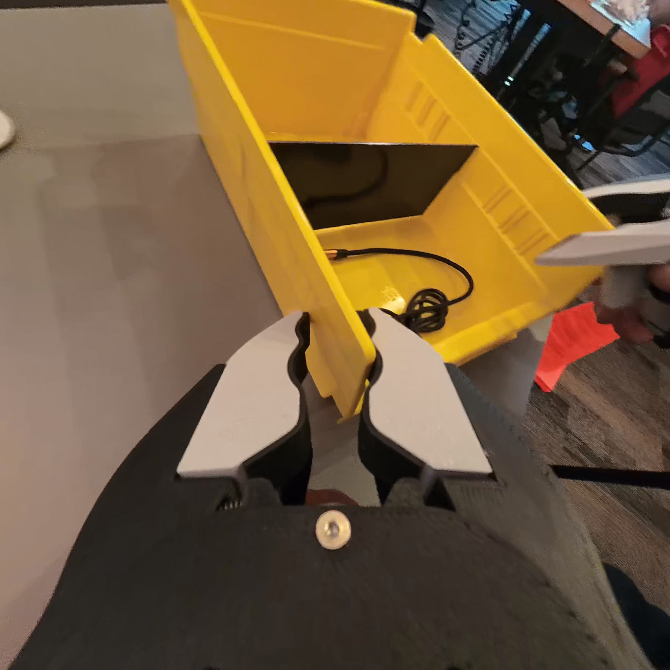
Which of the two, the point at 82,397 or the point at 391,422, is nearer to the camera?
the point at 391,422

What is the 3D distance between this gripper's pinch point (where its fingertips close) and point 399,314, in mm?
98

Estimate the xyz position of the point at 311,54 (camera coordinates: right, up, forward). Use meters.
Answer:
(-0.020, 0.235, 0.236)

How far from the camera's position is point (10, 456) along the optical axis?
13.1cm

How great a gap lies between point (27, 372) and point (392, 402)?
0.19m

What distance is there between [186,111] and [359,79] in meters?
0.17

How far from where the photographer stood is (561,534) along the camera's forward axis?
0.170 ft

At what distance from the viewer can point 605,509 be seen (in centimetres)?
106.6

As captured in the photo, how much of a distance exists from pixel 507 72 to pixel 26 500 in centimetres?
181.1

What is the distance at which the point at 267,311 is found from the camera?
201 mm

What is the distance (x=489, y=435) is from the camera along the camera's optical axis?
2.74 inches

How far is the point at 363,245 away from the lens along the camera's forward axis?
0.825 feet

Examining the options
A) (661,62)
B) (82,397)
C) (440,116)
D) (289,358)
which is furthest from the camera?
(661,62)

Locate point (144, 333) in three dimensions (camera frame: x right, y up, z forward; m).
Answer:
(-0.116, 0.001, 0.170)

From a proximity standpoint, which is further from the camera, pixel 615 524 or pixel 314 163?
pixel 615 524

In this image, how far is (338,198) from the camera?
0.21 meters

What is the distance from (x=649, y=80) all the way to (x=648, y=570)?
2.19 meters

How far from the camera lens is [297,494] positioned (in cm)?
15.7

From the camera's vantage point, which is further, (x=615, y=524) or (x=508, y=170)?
(x=615, y=524)

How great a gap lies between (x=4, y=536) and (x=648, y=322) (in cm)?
40.0

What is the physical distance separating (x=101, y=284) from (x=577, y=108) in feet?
8.58

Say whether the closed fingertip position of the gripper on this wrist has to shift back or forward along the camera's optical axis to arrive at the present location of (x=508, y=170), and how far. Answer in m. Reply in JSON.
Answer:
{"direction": "forward", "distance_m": 0.080}

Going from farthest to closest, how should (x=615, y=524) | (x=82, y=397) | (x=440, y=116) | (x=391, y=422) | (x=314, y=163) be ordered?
(x=615, y=524)
(x=440, y=116)
(x=314, y=163)
(x=82, y=397)
(x=391, y=422)

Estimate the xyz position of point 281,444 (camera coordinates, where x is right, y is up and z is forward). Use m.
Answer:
(-0.013, -0.026, 0.068)

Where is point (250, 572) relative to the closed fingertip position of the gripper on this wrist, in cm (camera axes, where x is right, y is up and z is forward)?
(-1.4, -4.7, -9.9)

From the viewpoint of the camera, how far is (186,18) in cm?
15.4

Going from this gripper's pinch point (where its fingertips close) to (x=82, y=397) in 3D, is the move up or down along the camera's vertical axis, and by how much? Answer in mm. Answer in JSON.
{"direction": "down", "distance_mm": 43}
